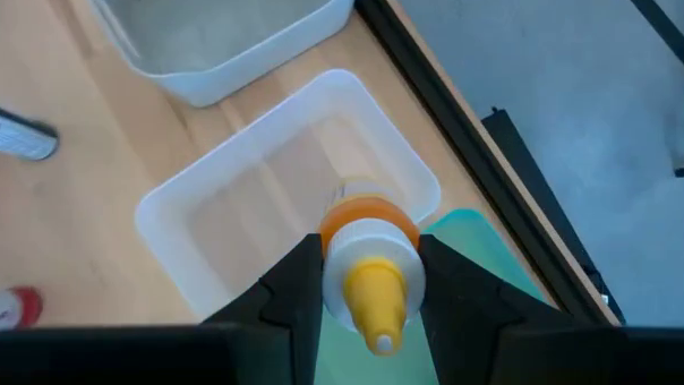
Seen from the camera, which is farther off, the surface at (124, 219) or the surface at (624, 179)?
The surface at (624, 179).
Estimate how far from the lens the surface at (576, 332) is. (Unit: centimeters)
4.4cm.
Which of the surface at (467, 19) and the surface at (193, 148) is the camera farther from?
The surface at (467, 19).
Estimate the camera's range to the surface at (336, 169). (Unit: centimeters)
32.2cm.
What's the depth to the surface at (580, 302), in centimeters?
29.8cm.
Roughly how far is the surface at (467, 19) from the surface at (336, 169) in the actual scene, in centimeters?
116.8cm.
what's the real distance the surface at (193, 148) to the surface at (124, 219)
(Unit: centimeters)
8.3cm.
